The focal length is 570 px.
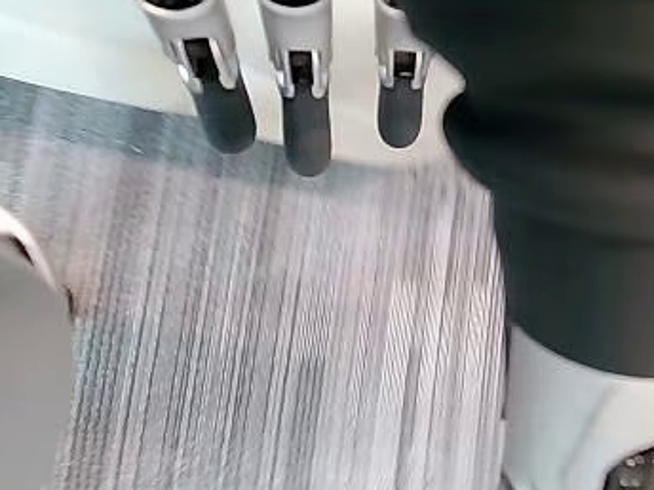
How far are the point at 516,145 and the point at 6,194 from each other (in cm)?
55.5

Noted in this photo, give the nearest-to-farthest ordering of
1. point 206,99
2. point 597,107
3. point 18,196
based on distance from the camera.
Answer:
point 597,107 < point 206,99 < point 18,196

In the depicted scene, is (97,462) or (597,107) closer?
(597,107)

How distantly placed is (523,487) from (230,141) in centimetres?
12.3

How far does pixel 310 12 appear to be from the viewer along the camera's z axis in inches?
5.63

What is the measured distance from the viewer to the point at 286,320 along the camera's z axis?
611mm

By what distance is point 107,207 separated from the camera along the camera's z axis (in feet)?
1.856

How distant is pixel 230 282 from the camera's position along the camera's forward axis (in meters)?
0.595

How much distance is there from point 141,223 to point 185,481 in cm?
25.2

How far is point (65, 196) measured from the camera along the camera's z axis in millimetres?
556

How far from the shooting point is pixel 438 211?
0.671m

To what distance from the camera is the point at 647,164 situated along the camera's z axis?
0.228ft

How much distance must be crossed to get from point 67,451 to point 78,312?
0.124 m

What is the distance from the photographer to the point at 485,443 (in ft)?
2.224

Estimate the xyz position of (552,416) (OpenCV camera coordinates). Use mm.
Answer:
(41, 31, 99)

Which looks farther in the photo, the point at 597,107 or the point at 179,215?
the point at 179,215

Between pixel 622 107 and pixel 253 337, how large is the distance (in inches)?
21.83

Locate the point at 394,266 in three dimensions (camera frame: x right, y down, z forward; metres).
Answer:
(0.078, 0.024, 0.651)

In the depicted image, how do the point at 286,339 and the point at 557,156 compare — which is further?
the point at 286,339

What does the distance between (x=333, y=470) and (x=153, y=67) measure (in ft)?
1.439

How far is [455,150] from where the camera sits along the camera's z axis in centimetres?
8.5

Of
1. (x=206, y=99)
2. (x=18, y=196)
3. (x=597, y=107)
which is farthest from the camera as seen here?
(x=18, y=196)

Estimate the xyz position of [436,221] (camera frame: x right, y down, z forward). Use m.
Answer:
(0.130, -0.029, 0.669)
